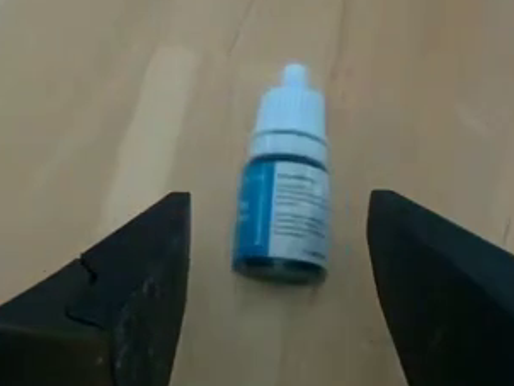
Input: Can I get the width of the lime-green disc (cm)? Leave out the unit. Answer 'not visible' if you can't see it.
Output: not visible
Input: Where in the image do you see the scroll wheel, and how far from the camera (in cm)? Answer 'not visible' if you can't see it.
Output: not visible
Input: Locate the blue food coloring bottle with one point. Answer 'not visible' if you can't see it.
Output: (x=285, y=193)
